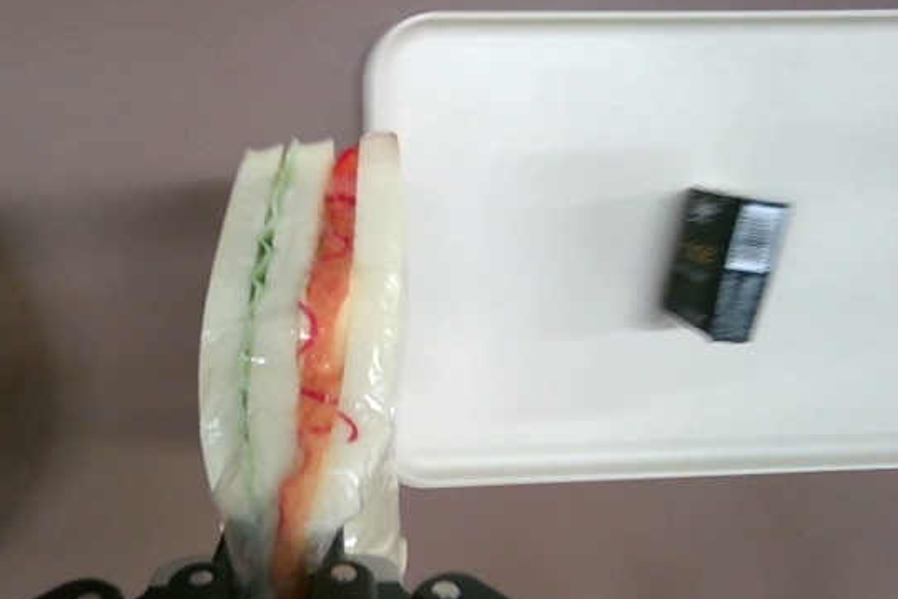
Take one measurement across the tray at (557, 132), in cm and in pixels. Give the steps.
Physical size ≈ 27.3 cm
Edges: (633, 14), (635, 477)
Apparent size = sqrt((635 - 633)^2 + (477 - 14)^2) = 463 px
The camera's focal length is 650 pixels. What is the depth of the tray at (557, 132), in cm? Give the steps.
Distance = focal length * physical size / apparent size = 650 * 27.3 / 463 = 38.3 cm
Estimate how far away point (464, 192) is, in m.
0.358
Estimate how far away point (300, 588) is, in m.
0.129
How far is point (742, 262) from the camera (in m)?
0.328
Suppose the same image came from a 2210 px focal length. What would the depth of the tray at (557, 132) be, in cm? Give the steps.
Distance = focal length * physical size / apparent size = 2210 * 27.3 / 463 = 130.3 cm
